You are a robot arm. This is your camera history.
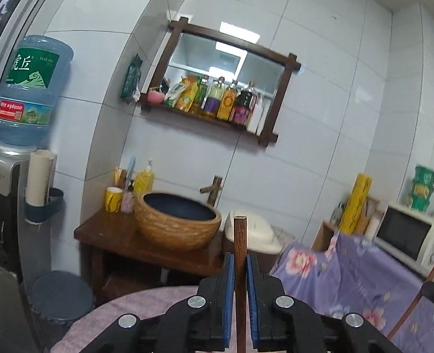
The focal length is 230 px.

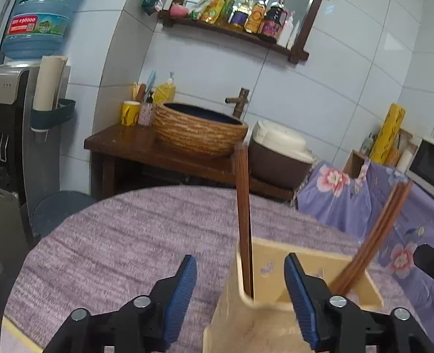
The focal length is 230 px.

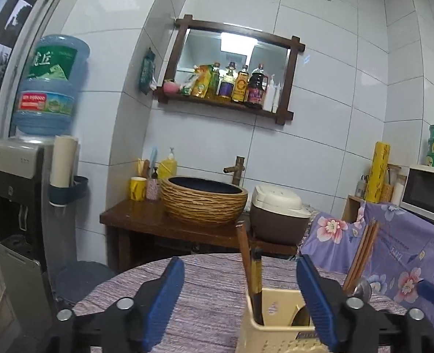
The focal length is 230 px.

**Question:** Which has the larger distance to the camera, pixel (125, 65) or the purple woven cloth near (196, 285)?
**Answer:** Pixel (125, 65).

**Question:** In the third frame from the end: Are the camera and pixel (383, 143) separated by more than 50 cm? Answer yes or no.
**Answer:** Yes.

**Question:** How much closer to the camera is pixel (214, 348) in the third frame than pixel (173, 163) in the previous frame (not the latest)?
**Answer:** 44.9 cm.

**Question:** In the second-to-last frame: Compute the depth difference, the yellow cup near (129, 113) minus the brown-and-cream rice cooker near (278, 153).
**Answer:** ~24.5 cm.

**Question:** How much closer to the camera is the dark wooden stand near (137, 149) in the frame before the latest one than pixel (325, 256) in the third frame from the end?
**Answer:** 29.5 cm.

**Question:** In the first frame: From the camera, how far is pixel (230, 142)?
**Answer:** ~118.8 cm.

